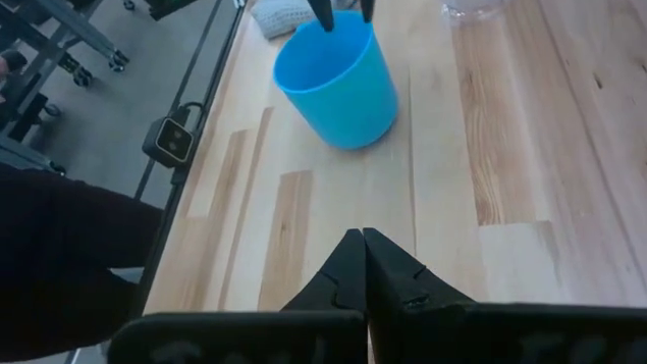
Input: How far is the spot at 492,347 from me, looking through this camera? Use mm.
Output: 36
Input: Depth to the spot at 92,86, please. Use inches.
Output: 127.7
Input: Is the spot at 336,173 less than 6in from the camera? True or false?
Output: false
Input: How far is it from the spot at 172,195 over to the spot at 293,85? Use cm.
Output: 22.1
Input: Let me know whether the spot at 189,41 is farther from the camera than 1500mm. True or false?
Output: true
